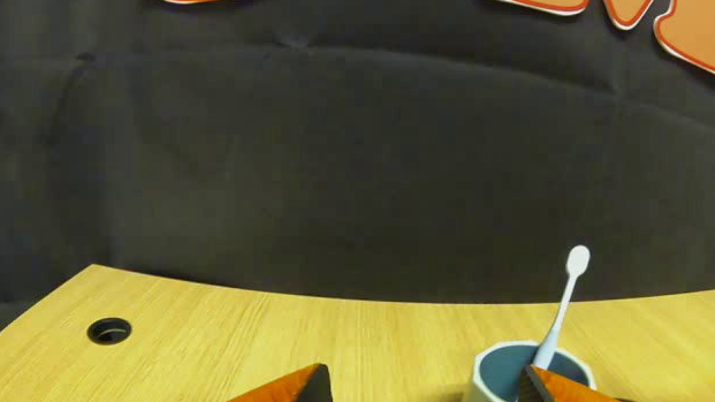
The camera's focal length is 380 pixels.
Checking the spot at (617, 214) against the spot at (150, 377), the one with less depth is the spot at (150, 377).
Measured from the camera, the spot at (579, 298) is 18 in away.
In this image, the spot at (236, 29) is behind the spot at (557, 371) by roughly 6 in.
